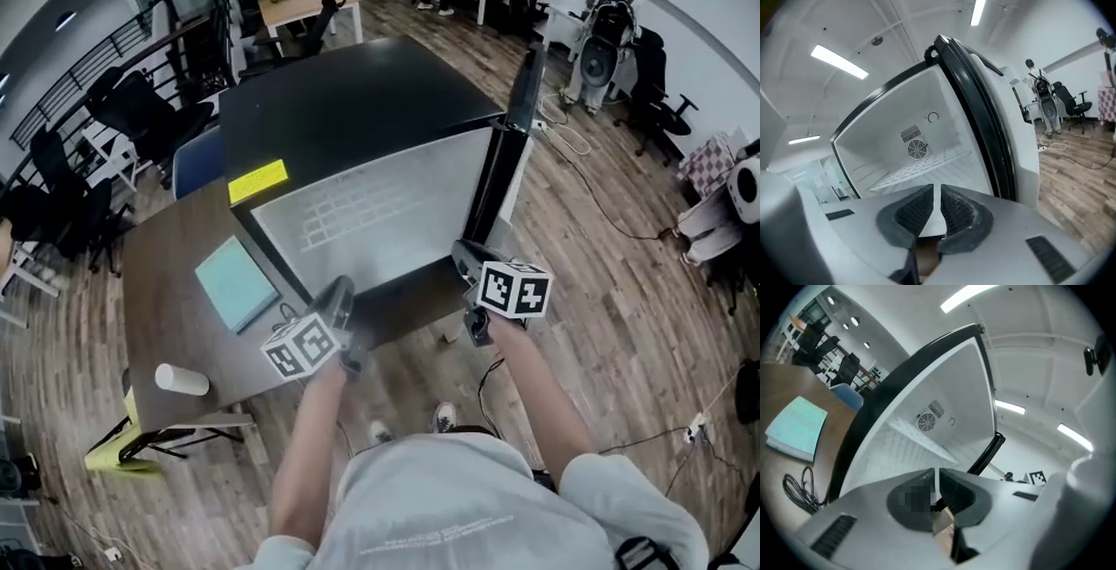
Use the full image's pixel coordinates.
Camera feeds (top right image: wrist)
Work out how far the round fan vent at (x=917, y=149) is from the camera's viewpoint. Give it in meters. Round it. Leave out the unit.
0.38
Work out how far point (x=981, y=95) is from the camera's viewpoint. Give it in meters. Round it. Leave out the unit.
0.11
Work out how far point (x=995, y=74) is from the camera's viewpoint. Give it in meters. Round it. Leave out the unit.
0.24
Work out how far point (x=880, y=130) is from the camera's viewpoint. Give it in meters. Round it. Leave out the unit.
0.34
Work out how far point (x=963, y=63) is from the camera's viewpoint. Give it in meters. Round it. Leave out the unit.
0.11
Work out how far point (x=993, y=160) is from the camera's viewpoint. Give it in meters. Round it. Leave out the unit.
0.14
I'd like the distance from the camera to point (x=936, y=112). Give it in meters. Round it. Leave out the unit.
0.36
